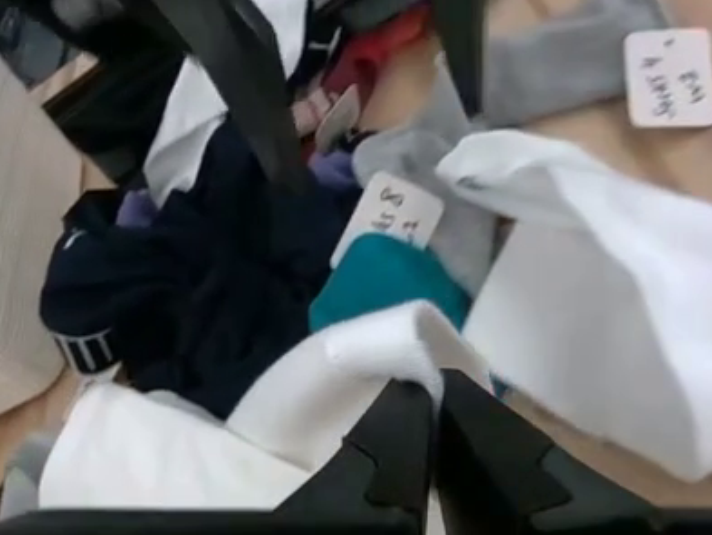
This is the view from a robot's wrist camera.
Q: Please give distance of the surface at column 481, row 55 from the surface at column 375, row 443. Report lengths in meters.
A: 0.103 m.
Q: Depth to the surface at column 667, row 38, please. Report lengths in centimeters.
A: 25.4 cm.
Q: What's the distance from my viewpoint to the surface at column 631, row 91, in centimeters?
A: 25.0 cm.
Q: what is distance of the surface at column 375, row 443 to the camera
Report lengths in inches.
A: 2.9 in.
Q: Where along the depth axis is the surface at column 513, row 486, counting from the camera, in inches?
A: 2.4 in.
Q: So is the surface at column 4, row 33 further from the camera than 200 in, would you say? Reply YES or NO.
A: NO.
